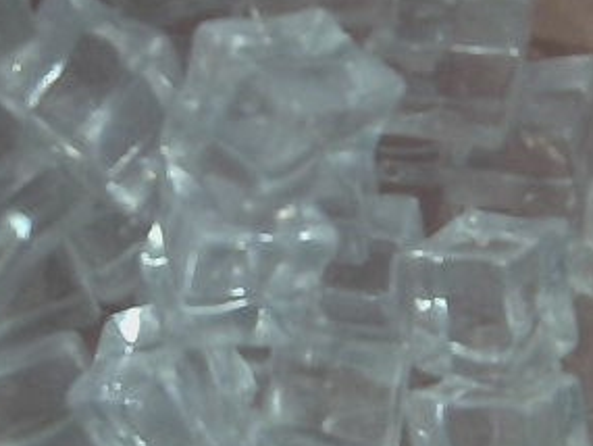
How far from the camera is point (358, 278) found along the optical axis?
0.156 metres

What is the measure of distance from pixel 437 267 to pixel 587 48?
4.1 cm

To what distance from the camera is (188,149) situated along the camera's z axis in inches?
5.31

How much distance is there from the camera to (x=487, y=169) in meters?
0.158

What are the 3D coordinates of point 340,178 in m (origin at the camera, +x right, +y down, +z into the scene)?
(0.006, -0.007, 0.143)

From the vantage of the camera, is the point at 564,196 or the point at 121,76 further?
the point at 564,196

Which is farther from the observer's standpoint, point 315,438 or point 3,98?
point 315,438

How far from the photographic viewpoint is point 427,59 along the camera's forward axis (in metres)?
0.149

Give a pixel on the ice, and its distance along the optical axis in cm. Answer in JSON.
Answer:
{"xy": [194, 305], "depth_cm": 14.2}

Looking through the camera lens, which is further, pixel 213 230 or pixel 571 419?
pixel 571 419

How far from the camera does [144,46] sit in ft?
0.435

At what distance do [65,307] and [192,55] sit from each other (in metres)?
0.045

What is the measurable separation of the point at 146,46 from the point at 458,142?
0.172ft

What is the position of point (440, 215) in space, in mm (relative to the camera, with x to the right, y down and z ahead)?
(24, -1, 165)

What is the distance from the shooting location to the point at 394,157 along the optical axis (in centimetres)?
16.1

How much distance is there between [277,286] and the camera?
0.475 feet

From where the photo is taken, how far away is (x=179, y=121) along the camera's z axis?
5.30 inches

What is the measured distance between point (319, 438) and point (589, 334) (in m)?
0.048
